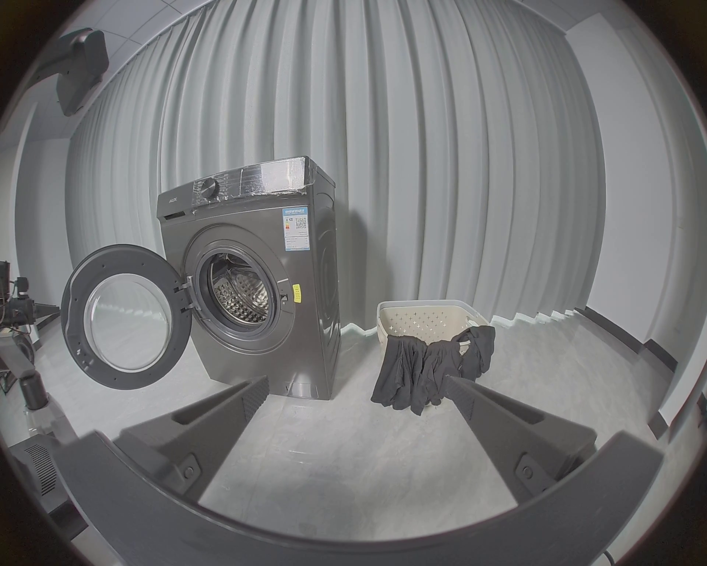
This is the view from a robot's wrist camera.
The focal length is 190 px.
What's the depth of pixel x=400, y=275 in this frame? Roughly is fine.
1070 mm
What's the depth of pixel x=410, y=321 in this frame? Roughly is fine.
782 mm
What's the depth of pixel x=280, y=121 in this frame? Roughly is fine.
805 mm
